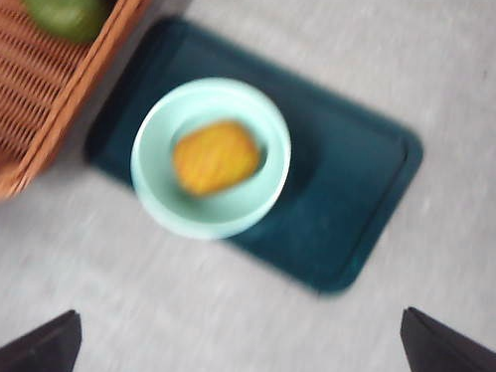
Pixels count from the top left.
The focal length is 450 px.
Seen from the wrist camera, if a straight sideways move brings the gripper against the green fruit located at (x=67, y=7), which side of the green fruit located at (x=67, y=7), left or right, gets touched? right
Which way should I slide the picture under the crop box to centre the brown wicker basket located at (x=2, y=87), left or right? right
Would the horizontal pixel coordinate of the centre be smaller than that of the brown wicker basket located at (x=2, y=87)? no
